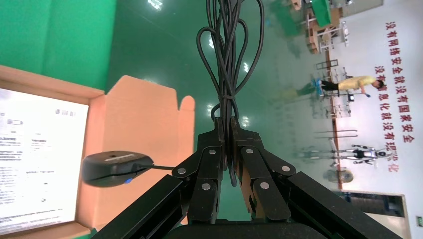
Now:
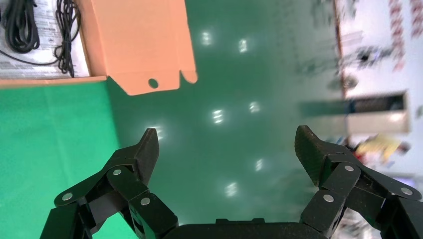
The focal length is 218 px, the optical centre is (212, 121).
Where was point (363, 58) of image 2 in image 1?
[357, 156]
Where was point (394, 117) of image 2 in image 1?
[393, 222]
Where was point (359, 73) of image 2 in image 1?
[354, 169]
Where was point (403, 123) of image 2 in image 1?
[403, 231]
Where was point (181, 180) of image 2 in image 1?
out of view
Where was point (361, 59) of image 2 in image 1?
[356, 156]
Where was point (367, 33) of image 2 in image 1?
[361, 132]
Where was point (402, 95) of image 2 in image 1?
[400, 197]
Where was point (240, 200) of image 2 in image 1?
out of view
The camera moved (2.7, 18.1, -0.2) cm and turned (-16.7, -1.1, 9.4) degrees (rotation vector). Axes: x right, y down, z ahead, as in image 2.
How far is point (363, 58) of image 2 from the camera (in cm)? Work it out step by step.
Match in image 1: (357, 156)
Lens distortion: small
Corrected for the turn = (357, 156) rotated by (16.7, 1.1, -9.4) degrees = (363, 67)
Parallax in y = 67 - 58 = 9 px, too small to triangulate
Depth ≈ 447.0 cm
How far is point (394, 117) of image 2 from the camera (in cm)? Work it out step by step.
Match in image 1: (393, 222)
Lens distortion: small
Corrected for the turn = (393, 222) rotated by (16.7, 1.1, -9.4) degrees = (396, 125)
Parallax in y = 125 - 117 = 8 px, too small to triangulate
Depth ≈ 431.1 cm
